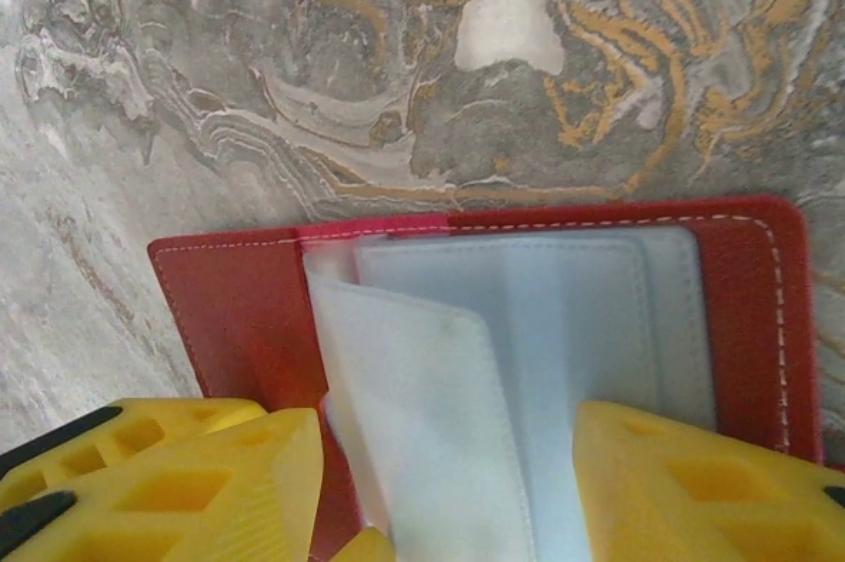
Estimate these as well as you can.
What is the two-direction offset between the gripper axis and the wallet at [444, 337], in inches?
left by 0.0 / up by 0.2
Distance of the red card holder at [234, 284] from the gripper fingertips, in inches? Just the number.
3.1
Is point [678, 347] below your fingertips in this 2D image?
no
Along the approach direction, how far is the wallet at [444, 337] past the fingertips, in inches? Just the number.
0.8
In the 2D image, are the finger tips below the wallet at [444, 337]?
yes
